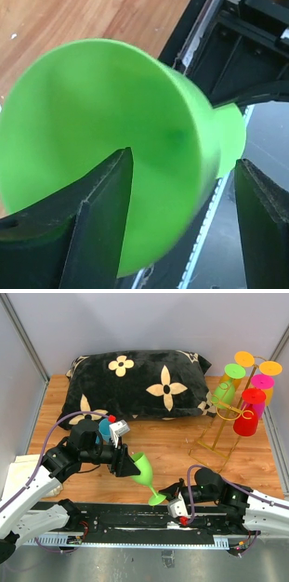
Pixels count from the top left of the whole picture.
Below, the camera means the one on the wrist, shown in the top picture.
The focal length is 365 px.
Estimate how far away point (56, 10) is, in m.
0.376
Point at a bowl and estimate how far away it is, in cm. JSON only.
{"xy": [114, 129], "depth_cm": 17.1}
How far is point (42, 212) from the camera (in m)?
0.080
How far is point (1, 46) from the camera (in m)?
0.340
